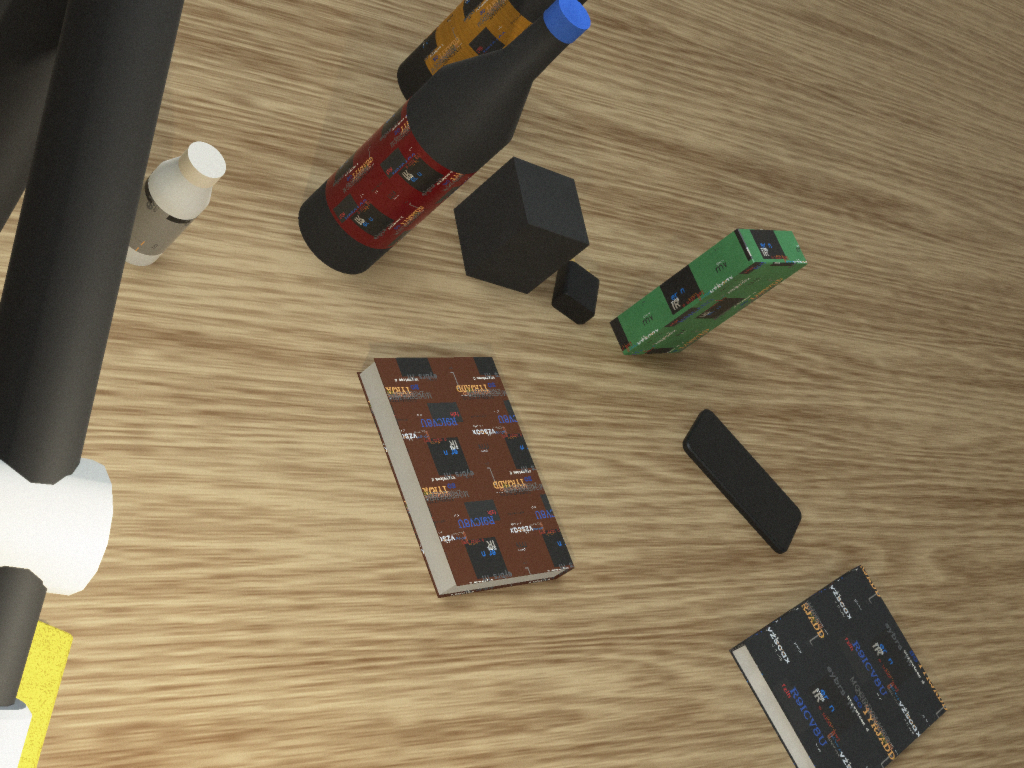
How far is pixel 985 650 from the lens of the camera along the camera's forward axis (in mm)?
1654

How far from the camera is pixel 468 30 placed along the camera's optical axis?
1.40m

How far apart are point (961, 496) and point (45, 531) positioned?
1.37 meters

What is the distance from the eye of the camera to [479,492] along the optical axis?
1.23m

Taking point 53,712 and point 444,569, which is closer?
point 53,712

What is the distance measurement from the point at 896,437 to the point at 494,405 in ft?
2.09

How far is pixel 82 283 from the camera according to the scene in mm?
594

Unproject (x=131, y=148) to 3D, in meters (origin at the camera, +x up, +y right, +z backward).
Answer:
(0.090, -0.145, -0.599)

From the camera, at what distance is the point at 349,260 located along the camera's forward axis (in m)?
1.27

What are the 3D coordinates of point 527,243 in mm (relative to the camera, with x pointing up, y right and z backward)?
(122, 13, -1361)

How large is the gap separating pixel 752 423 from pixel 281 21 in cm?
60.1

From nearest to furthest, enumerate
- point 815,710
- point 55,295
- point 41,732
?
1. point 55,295
2. point 41,732
3. point 815,710

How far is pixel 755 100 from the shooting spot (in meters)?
1.93

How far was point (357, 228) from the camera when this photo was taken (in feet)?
4.08

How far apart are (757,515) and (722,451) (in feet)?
0.23

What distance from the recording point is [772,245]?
4.649 ft

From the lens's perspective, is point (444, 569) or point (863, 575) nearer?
point (444, 569)

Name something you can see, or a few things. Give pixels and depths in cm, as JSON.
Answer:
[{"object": "bottle", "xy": [431, 145], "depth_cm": 117.7}, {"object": "book", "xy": [464, 473], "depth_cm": 122.9}]
